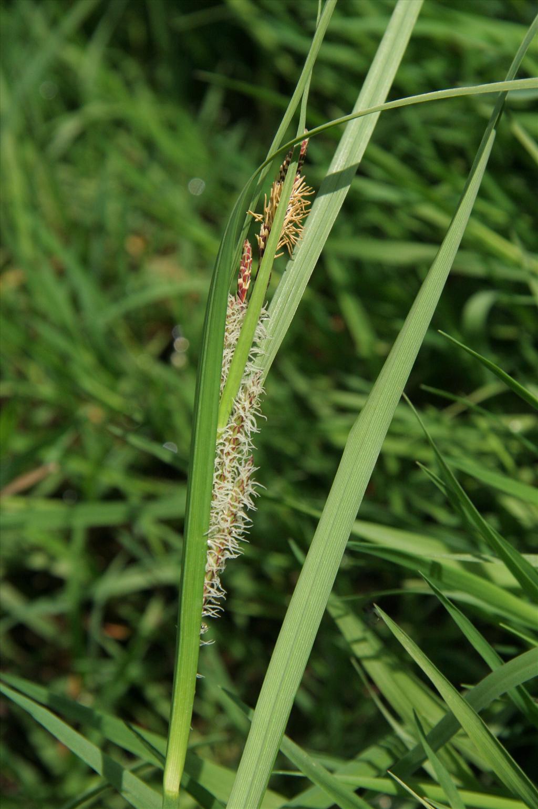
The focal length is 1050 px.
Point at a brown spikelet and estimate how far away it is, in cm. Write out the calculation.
Location: (291, 210)
Opposite edges: (275, 257), (305, 138)
Size in the image = √((305 - 275)² + (257 - 138)²) = 123 px
True size ≈ 1.7 cm
Distance = focal length · true size / size in the image = 1050 · 1.7 / 123 = 14.5 cm
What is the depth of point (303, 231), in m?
0.148
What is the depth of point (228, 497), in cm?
14.1
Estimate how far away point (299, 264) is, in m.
0.147
